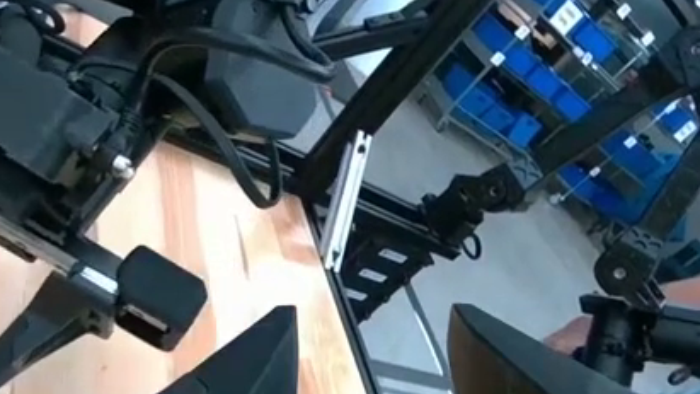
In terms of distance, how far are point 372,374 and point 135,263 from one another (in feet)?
1.006

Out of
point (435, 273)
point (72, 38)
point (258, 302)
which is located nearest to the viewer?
point (258, 302)

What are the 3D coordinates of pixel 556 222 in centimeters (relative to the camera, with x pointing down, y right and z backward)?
(25.2, 196.9, -536.3)

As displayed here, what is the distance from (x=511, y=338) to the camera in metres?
0.088

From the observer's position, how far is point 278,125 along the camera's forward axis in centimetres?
24.9

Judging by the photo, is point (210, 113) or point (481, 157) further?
point (481, 157)

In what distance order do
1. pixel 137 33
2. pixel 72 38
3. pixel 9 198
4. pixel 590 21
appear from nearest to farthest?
pixel 9 198 < pixel 137 33 < pixel 72 38 < pixel 590 21

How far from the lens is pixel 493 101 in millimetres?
5103

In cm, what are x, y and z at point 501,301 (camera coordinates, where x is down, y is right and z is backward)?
(62.1, 89.8, -328.9)

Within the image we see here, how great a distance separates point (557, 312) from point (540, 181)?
338.3 centimetres

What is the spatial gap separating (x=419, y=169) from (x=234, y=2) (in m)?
3.645

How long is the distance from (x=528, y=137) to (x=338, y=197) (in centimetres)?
507.0

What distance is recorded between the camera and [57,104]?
0.648 ft

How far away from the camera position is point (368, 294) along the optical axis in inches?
30.59

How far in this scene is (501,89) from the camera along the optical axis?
506.5 centimetres

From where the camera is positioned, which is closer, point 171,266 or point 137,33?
point 171,266

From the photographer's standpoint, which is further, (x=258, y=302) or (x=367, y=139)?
(x=367, y=139)

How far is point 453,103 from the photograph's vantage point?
507.8cm

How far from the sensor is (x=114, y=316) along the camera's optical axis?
23.3 centimetres

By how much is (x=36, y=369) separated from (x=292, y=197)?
36.9cm

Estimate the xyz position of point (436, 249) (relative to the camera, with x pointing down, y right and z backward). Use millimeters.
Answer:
(74, 119, -770)

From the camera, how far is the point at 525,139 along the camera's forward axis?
533.2 cm

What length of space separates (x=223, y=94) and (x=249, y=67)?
16 mm
